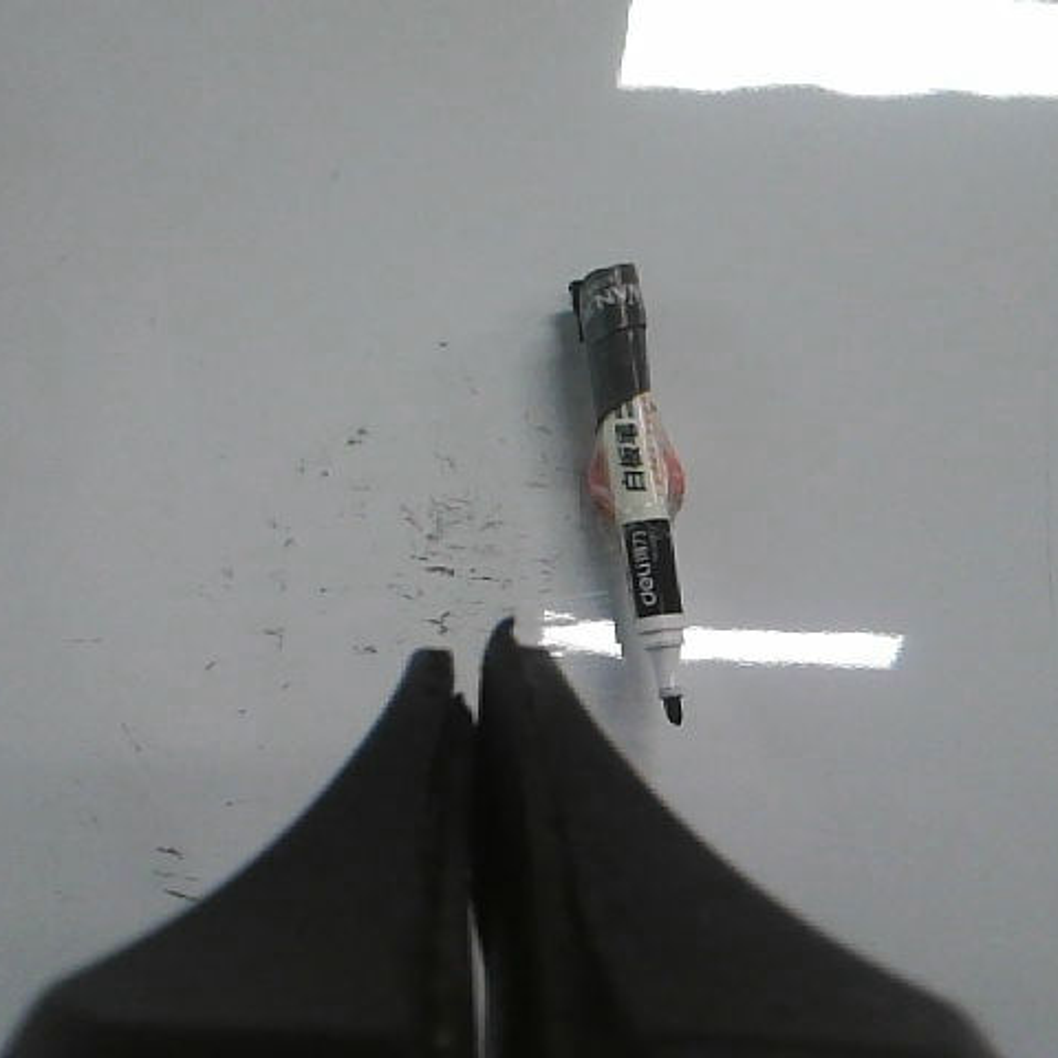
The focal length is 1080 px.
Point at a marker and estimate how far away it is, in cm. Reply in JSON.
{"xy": [633, 472], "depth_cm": 31.7}
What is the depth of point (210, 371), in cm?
34.6
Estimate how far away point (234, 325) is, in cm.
34.9
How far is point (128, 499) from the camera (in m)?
0.34
